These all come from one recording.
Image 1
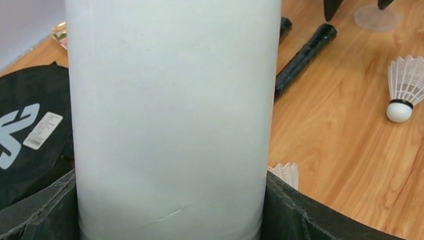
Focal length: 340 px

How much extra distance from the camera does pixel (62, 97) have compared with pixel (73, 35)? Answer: roughly 41.0 cm
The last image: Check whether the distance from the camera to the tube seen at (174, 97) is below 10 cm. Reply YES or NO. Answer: YES
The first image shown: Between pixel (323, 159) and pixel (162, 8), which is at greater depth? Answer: pixel (323, 159)
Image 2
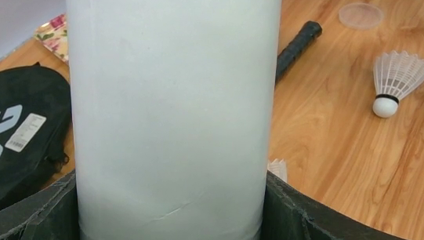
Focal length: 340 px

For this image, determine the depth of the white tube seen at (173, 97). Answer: roughly 8.2 cm
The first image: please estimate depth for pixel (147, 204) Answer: roughly 8.5 cm
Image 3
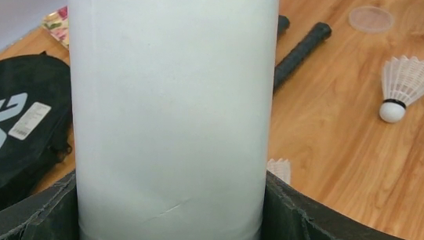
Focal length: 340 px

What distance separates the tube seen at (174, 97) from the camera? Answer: roughly 8.3 cm
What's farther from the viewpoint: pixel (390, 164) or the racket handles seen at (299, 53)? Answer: the racket handles seen at (299, 53)
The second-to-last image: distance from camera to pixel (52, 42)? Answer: roughly 60.0 cm
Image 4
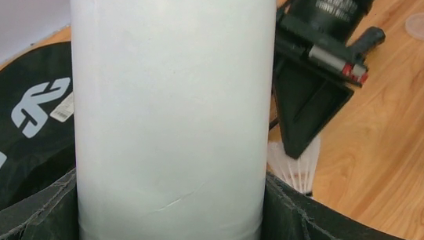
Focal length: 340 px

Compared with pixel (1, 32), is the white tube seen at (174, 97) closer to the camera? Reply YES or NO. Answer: YES
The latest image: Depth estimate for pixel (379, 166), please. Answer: roughly 40.1 cm
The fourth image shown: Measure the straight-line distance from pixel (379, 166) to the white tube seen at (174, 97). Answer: roughly 37.9 cm
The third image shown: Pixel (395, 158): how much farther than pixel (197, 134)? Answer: roughly 33.0 cm
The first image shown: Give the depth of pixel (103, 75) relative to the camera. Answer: roughly 8.3 cm
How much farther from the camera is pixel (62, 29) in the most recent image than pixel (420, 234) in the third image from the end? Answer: 27.6 cm
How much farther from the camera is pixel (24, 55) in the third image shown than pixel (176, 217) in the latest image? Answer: 44.0 cm
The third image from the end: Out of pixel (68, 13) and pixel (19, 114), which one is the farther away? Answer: pixel (19, 114)
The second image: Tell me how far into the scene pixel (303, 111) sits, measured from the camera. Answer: roughly 46.5 cm
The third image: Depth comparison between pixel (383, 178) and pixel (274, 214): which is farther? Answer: pixel (383, 178)
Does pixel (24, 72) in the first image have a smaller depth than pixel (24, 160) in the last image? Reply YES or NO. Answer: NO
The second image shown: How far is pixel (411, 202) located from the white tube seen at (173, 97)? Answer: roughly 37.7 cm
